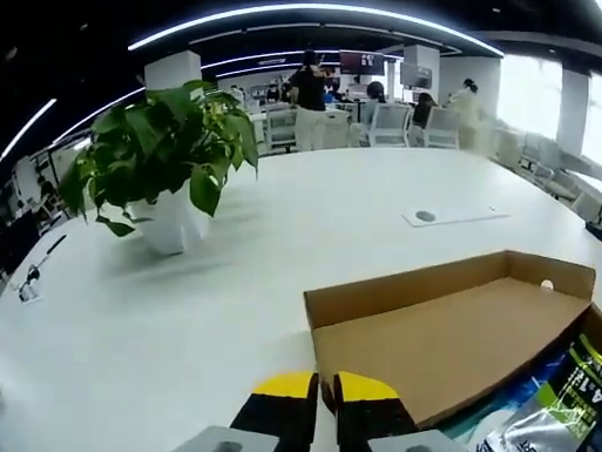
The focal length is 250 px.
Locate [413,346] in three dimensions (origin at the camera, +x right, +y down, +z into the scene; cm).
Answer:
(8.9, 9.5, 16.5)

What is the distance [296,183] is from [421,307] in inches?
18.76

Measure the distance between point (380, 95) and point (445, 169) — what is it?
6.702 ft

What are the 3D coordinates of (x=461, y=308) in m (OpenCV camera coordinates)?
(0.169, 0.083, 0.210)

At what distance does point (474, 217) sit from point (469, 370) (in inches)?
16.90

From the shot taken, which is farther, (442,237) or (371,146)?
(371,146)

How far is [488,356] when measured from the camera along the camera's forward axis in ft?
0.396

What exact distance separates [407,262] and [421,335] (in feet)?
0.561

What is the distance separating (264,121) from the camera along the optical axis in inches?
115.03

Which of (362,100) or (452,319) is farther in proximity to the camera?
(362,100)

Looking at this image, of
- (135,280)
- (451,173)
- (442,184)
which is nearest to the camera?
(135,280)

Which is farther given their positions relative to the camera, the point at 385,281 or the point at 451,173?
the point at 451,173

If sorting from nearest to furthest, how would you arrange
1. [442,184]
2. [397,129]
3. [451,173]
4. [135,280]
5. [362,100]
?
[135,280]
[442,184]
[451,173]
[397,129]
[362,100]

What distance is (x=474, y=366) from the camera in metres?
0.116

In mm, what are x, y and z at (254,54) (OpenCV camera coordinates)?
(-1262, -4262, 4968)

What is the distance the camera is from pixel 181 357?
23.5cm

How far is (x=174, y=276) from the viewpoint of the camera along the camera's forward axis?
0.364 m

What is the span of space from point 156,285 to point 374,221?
0.402m

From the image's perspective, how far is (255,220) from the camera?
49.3 cm

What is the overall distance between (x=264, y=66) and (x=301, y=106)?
4.131 m

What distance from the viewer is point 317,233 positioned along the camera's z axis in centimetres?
42.8

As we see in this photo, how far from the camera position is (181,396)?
7.54 inches

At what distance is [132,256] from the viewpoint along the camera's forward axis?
43.6 cm
